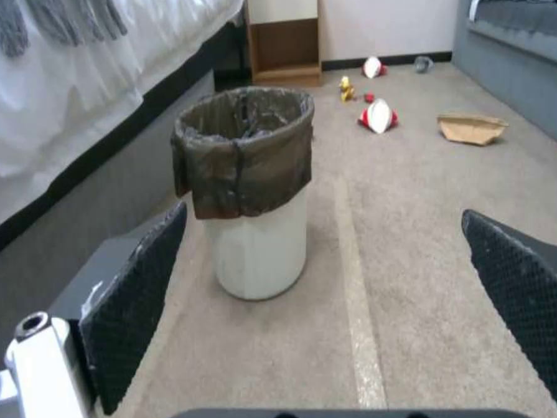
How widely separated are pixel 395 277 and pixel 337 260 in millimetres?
120

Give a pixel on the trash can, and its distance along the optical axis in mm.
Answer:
[259,253], 527 mm

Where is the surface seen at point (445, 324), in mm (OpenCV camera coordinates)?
(278, 144, 497)

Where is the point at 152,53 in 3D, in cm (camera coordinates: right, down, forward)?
(-31.1, -28.9, 75.0)

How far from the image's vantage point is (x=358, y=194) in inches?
32.58

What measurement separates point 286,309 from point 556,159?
884 millimetres

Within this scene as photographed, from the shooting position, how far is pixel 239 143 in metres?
0.434

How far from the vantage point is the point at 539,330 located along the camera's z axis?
0.260 ft

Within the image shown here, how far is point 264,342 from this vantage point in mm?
507

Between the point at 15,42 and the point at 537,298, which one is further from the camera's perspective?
the point at 15,42

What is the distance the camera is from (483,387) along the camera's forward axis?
1.360 ft

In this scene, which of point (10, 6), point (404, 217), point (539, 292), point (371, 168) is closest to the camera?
point (539, 292)

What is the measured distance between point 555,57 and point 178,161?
1.139 m

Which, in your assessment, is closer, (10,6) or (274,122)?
(10,6)

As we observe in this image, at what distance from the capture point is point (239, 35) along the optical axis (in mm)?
1675

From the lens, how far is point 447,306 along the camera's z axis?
52.4 centimetres

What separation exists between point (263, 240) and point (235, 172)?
0.108 m

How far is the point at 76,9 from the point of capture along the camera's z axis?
0.501 m
